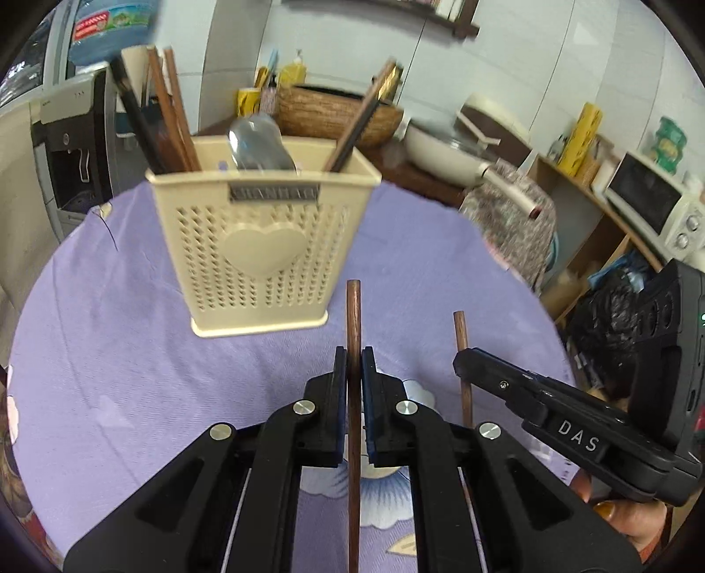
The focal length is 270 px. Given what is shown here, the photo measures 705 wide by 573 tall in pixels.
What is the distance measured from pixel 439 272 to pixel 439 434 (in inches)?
12.75

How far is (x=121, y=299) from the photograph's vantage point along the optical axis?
0.688ft

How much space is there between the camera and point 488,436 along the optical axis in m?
0.06

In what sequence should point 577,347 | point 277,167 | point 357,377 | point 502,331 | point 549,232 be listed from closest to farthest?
point 357,377, point 277,167, point 502,331, point 577,347, point 549,232

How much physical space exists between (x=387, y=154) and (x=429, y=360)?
66.6 cm

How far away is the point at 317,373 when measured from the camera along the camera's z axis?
22.8cm

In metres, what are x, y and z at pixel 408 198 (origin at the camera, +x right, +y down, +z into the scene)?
(0.113, -0.175, 0.519)

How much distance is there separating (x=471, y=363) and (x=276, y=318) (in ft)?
0.55

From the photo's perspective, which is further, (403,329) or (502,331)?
(502,331)

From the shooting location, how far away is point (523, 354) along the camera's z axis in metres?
0.29

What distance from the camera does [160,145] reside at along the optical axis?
10.7 cm

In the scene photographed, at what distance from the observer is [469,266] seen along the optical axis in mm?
390

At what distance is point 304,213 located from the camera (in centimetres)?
16.2

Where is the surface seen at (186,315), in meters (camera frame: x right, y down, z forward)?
(-0.161, 0.030, 0.227)

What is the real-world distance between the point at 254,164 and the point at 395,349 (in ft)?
0.69

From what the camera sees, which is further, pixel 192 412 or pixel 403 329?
pixel 403 329

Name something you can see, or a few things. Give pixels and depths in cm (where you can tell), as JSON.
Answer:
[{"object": "water dispenser", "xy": [71, 145]}, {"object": "white pan", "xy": [441, 149], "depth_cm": 60.2}, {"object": "microwave", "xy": [652, 202]}, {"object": "purple tablecloth", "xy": [110, 335]}, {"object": "woven basket", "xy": [335, 112], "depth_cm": 57.6}, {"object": "metal spoon", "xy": [260, 145], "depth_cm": 14.2}]

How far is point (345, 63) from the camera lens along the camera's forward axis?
783mm
